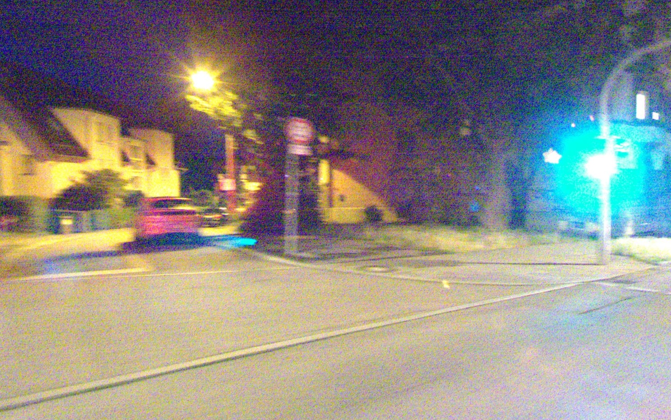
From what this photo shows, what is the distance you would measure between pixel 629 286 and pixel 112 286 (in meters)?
9.17

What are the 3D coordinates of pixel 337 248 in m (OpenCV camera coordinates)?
(0.08, 0.97, 11.50)

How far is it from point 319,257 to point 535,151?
16.0 meters

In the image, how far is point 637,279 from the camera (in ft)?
29.7

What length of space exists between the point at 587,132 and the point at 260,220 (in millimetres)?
15106

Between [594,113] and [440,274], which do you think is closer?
[440,274]

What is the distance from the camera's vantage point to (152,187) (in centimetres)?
4456

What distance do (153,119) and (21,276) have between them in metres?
60.8

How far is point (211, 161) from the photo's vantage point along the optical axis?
2876 inches

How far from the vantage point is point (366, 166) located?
27207 mm

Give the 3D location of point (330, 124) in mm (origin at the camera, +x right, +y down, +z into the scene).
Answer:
(-230, -4216, 22598)

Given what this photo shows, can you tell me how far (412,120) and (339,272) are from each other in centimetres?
2001

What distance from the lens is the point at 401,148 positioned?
27154 millimetres

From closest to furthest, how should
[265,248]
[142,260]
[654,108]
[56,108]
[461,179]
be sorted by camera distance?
[142,260]
[265,248]
[654,108]
[461,179]
[56,108]

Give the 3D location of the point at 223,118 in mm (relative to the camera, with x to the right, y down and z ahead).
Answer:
(-5307, -4194, 21290)

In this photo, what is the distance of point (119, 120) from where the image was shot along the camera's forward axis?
1746 inches

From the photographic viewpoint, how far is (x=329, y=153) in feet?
78.4

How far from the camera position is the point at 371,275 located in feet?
27.3

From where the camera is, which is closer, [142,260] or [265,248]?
[142,260]

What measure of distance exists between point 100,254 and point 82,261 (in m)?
1.37

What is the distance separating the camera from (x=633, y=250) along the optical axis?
42.7 ft

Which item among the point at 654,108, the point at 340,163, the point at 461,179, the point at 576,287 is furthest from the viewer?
the point at 340,163

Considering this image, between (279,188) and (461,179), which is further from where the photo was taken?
(461,179)
